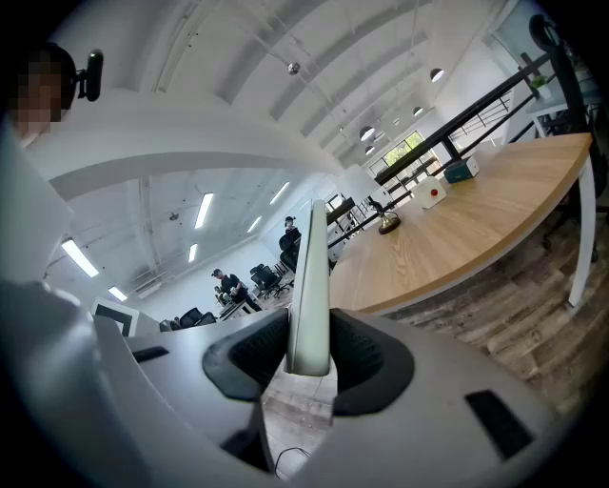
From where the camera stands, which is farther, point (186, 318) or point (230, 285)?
point (230, 285)

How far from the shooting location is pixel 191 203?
3.383 m

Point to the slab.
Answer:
(309, 285)

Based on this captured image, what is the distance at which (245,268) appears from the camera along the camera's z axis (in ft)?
18.151

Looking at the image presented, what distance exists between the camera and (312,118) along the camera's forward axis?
367.3 cm

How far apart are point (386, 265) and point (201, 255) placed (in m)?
6.726

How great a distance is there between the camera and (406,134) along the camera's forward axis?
171.45 inches

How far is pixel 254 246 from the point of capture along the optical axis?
6.168m

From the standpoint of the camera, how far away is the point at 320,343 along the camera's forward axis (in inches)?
3.13

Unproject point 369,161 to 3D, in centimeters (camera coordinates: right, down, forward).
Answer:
(266.6, -336.1, 538.2)

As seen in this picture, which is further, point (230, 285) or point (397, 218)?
point (230, 285)

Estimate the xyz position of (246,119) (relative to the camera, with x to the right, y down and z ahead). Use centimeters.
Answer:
(-107.1, -216.2, 200.8)

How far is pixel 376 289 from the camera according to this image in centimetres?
39.5

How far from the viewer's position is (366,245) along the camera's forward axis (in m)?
0.761

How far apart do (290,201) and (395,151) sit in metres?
5.003

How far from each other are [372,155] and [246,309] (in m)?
6.865

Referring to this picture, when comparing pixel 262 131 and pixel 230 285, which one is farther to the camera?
pixel 230 285

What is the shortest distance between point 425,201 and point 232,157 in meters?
1.808
